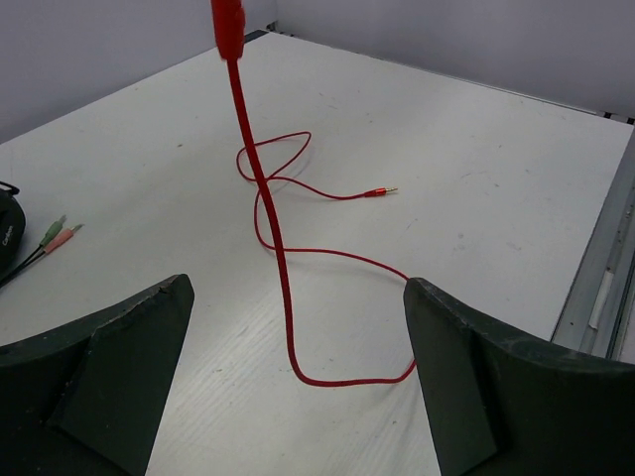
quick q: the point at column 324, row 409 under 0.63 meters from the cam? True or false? True
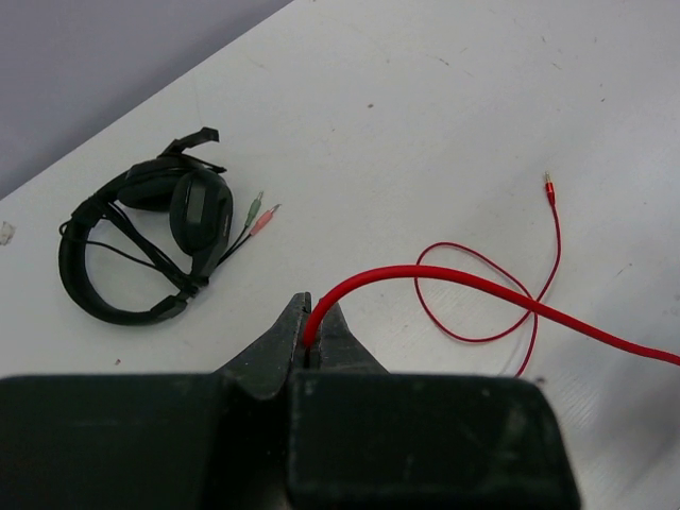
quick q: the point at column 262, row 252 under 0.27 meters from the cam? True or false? False
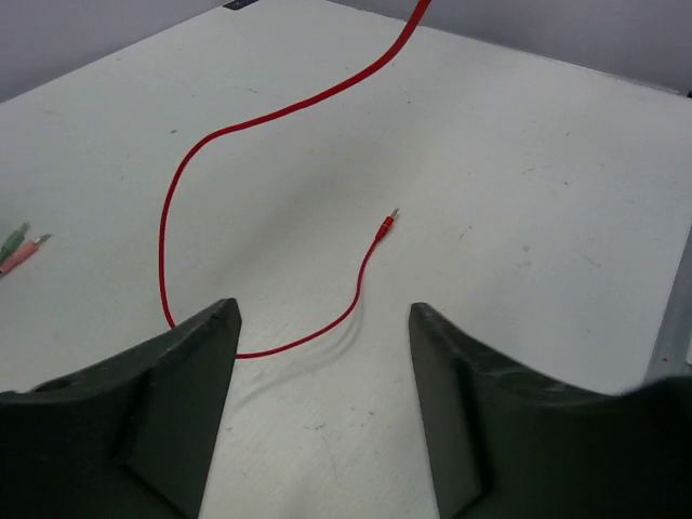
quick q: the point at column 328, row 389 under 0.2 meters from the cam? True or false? False
